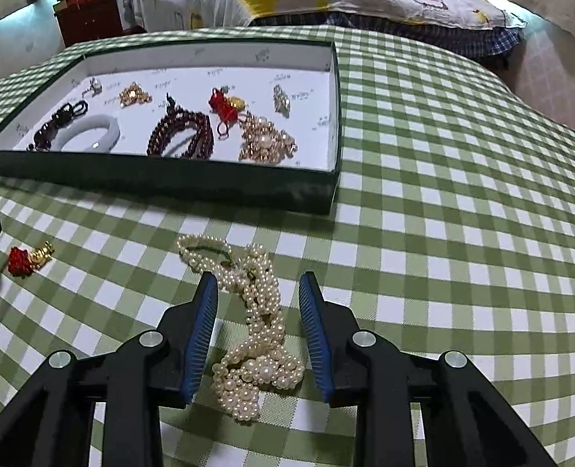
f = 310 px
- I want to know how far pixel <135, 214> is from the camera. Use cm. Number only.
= 17.8
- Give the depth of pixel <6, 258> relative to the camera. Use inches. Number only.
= 5.9
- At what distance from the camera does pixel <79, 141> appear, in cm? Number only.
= 22.3
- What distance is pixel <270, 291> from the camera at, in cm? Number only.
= 13.9
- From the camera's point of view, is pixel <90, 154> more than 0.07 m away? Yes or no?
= yes
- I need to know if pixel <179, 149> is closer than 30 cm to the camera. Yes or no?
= yes
